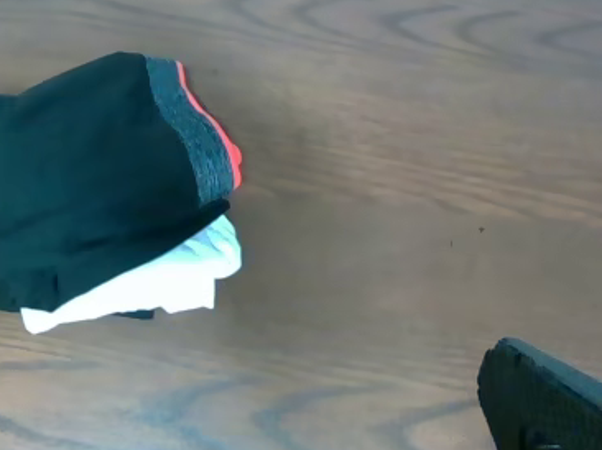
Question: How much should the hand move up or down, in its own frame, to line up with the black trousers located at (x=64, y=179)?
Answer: You'd move 12.1 cm down.

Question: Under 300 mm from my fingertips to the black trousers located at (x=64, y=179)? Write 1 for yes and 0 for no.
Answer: 0

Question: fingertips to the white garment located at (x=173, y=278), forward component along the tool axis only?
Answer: About 31.7 cm along the axis.

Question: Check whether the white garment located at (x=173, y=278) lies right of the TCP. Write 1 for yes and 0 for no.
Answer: 0

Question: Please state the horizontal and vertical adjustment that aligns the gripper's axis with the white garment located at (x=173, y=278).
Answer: The gripper should go 5.2 cm left and 21.6 cm down.

